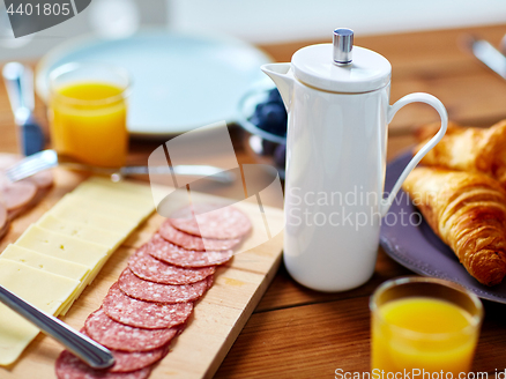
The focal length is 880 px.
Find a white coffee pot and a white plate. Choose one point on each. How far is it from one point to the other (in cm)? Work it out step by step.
White coffee pot: at (337, 158), depth ≈ 64.9 cm
White plate: at (170, 76), depth ≈ 99.9 cm
Gap in the image plane ≈ 20.0 cm
Depth gap = 99.9 − 64.9 = 35.0 cm
Straight-line distance = √(gap in the image plane² + depth gap²) = √(20.0² + 35.0²) = 40.3 cm
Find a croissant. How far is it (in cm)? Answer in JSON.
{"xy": [467, 217], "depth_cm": 69.9}
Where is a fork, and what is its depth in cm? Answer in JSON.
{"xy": [114, 173], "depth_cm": 83.7}
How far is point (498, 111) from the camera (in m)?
0.990
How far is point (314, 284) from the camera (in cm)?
71.0
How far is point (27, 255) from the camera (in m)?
0.707
